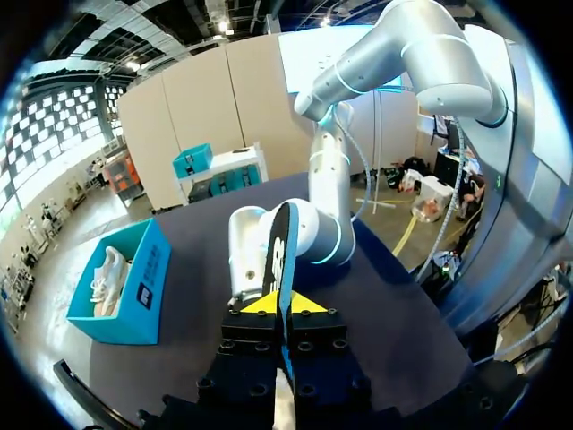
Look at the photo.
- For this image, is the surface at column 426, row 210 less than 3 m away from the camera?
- yes
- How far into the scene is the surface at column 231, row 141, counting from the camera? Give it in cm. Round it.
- about 186 cm
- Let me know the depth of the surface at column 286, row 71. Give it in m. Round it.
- about 1.34 m
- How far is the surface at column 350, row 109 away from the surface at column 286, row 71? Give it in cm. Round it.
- about 137 cm
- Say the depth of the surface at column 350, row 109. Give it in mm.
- about 457 mm
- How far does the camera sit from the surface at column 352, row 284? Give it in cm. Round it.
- about 40 cm
